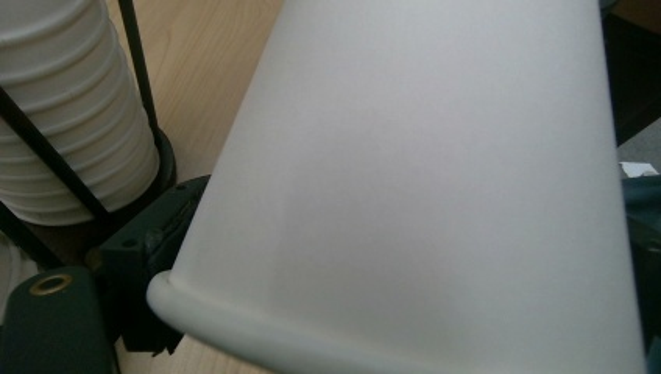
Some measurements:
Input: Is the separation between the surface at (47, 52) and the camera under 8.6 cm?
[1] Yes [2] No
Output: [2]
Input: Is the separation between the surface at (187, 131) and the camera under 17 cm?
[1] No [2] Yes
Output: [1]
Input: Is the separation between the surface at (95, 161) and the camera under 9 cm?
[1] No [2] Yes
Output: [1]
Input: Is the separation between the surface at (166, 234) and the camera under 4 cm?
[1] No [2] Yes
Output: [1]
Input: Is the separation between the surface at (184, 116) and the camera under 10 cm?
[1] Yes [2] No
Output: [2]
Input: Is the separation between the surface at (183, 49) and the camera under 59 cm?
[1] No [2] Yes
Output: [2]
